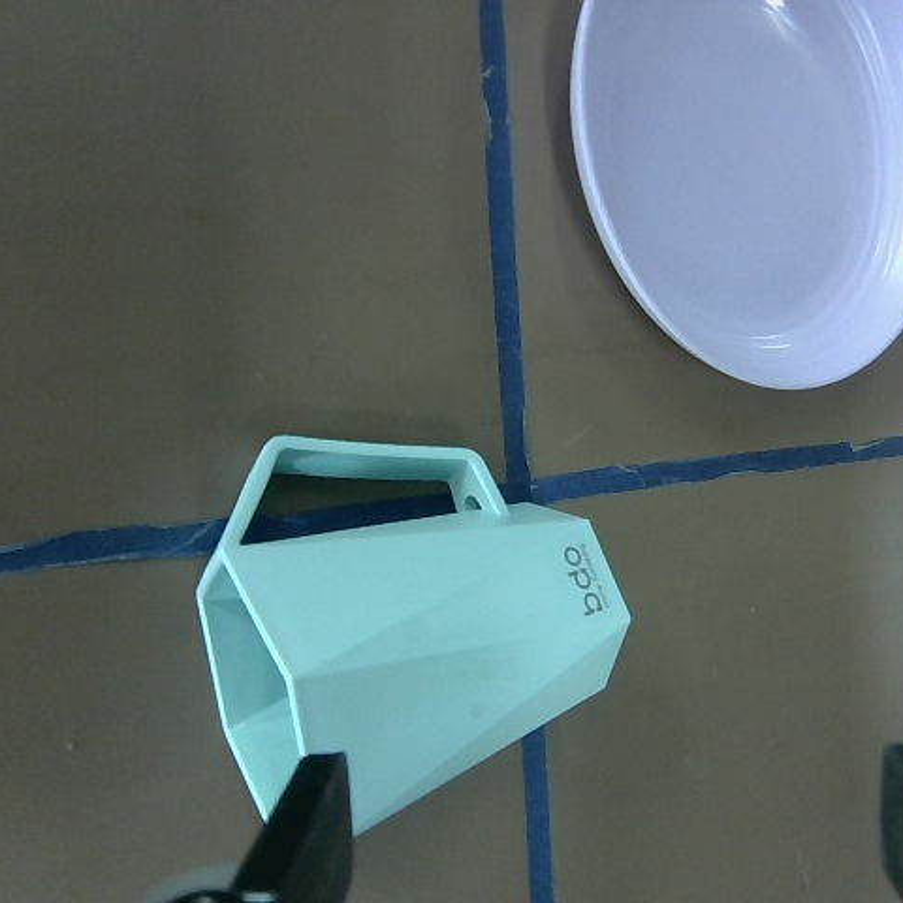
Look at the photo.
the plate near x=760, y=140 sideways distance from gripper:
3.0 inches to the right.
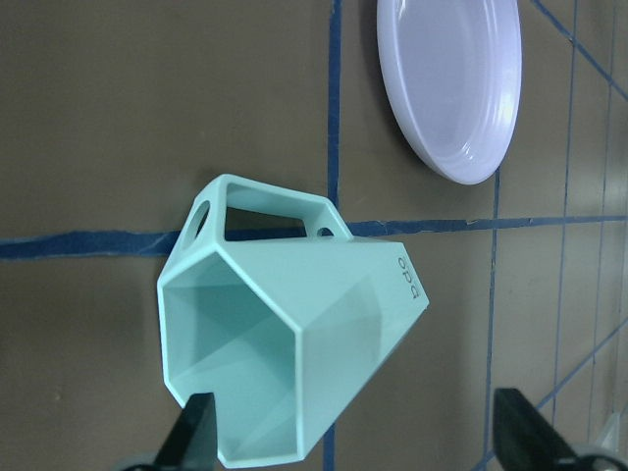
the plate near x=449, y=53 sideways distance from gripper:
3.5 inches to the right.
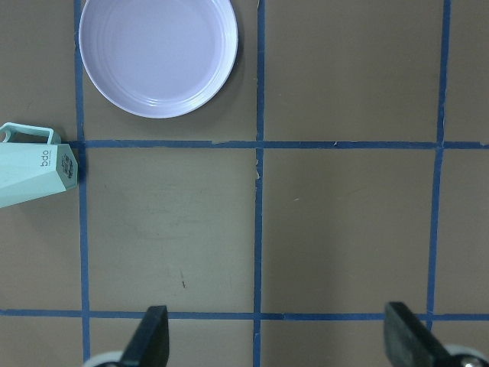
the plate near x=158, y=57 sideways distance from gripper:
5.1 inches to the left.
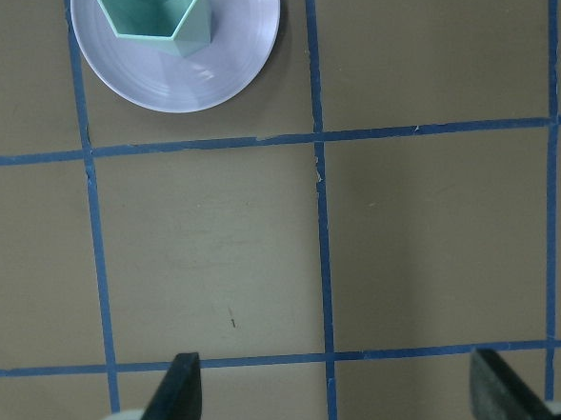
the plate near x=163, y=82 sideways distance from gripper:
5.9 inches to the left.
